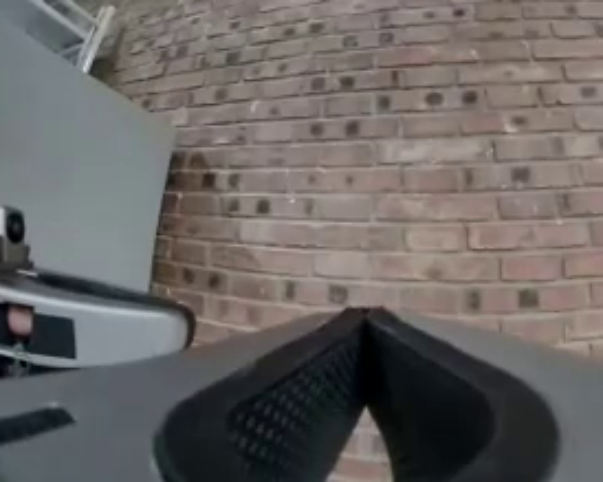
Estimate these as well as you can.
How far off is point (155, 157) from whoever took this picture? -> 29.4 inches
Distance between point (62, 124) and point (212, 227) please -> 15.5 inches
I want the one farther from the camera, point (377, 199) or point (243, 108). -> Point (243, 108)
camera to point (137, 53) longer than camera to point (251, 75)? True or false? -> True
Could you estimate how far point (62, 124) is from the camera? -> 20.6 inches
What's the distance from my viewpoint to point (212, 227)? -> 31.9 inches
